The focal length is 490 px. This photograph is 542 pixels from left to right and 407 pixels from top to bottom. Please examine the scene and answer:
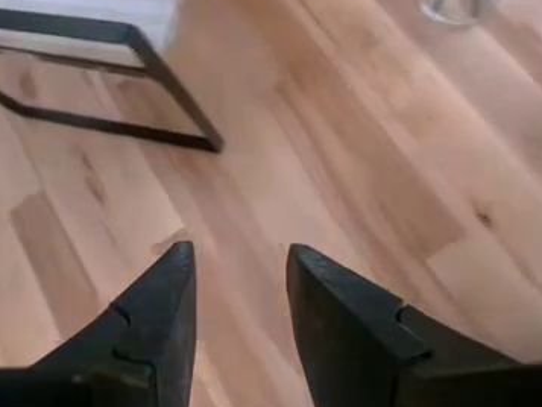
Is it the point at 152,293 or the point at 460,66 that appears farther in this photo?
the point at 460,66

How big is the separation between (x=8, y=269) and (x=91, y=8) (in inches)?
10.09

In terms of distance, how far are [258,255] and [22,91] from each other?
0.28m

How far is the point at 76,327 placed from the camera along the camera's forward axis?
1.260 ft

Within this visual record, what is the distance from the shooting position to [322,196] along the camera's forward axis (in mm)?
371

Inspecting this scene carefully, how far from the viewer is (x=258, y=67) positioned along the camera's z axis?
400 mm

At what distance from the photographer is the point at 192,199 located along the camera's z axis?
0.39 m

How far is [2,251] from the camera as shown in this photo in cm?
40.8

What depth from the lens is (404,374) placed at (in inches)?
2.42

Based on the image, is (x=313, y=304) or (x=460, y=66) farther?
(x=460, y=66)

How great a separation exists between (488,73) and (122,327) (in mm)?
367

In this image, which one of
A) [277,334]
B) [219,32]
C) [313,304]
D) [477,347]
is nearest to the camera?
[477,347]

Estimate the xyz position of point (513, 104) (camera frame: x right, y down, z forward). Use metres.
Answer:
(0.167, -0.070, 0.363)

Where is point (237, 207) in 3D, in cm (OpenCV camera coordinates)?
(-2.7, 0.3, 38.1)

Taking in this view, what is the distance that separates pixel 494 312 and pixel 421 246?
2.31 inches

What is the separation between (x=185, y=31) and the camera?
1.373ft

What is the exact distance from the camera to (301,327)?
3.81 inches

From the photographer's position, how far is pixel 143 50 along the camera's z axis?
0.755 feet

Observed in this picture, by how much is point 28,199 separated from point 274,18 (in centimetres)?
26.6

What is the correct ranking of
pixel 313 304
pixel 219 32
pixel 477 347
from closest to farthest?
pixel 477 347
pixel 313 304
pixel 219 32

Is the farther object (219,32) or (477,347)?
(219,32)

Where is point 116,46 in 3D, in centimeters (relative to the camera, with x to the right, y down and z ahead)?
(-7.3, -7.5, 22.2)

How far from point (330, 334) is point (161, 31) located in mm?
213
